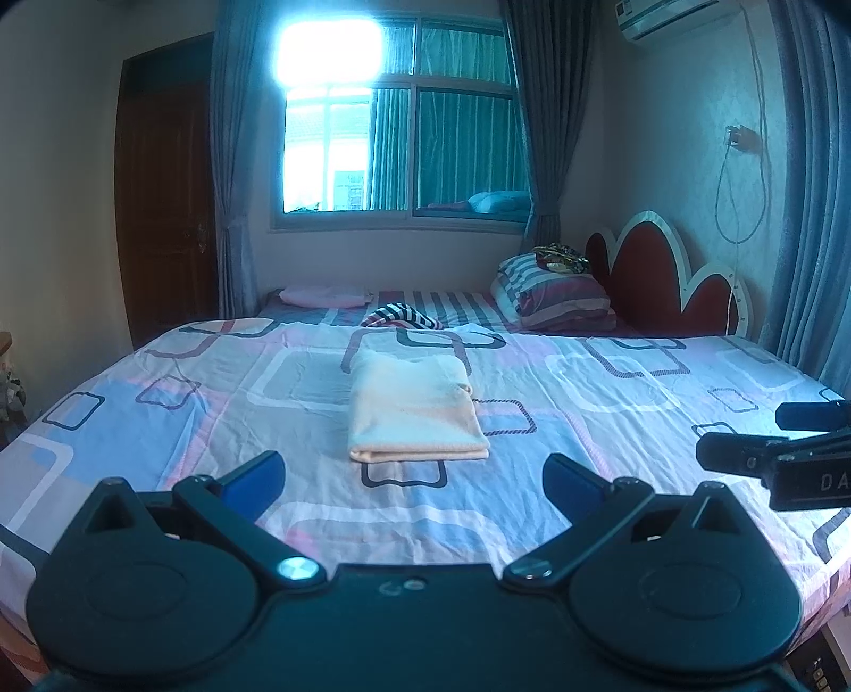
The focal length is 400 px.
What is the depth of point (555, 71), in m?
1.839
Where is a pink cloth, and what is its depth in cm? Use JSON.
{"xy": [325, 296], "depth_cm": 211.3}
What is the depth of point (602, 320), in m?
1.735
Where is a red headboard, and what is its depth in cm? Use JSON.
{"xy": [670, 282], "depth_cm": 147.8}
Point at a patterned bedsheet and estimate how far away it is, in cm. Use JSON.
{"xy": [612, 405], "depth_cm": 63.9}
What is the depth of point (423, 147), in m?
2.201
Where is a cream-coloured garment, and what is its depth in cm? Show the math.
Pixel: (413, 410)
Edges: (349, 406), (474, 406)
Apparent span = 474 - 349 = 125 px
True span ~ 17.7 cm
Depth = focal length * true span / apparent span = 400 * 17.7 / 125 = 56.6 cm
